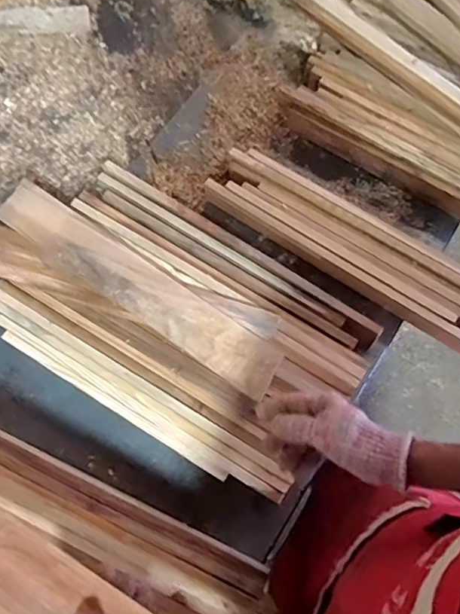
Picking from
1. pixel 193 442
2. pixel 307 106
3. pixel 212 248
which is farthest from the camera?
pixel 307 106

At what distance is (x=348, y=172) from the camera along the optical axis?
85.7 centimetres

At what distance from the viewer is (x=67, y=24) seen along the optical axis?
3.049ft

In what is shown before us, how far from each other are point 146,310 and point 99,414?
17.4 centimetres

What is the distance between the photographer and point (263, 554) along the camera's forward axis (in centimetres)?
65.9

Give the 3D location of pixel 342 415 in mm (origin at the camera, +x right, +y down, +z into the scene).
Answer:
(113, 109, 494)

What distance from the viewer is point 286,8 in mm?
953

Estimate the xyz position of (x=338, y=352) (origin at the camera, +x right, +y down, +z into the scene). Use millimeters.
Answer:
(152, 64, 689)

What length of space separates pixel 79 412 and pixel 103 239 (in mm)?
252

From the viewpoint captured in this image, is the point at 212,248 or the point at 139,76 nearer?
the point at 212,248

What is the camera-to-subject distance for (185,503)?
2.270 feet

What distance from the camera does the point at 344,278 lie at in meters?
0.771

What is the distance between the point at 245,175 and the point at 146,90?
0.264 m

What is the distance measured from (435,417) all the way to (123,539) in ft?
3.331

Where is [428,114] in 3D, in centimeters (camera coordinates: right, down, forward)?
(32.5, -31.5, 81.3)

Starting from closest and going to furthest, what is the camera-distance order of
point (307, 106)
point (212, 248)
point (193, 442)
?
point (193, 442), point (212, 248), point (307, 106)

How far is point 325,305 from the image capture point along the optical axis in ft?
2.341

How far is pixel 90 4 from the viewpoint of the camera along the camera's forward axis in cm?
96.7

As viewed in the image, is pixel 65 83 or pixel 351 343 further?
pixel 65 83

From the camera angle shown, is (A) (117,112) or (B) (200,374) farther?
(A) (117,112)

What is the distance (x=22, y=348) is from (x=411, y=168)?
0.652 meters

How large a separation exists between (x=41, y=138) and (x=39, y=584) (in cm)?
70.6

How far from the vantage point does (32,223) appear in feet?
2.341
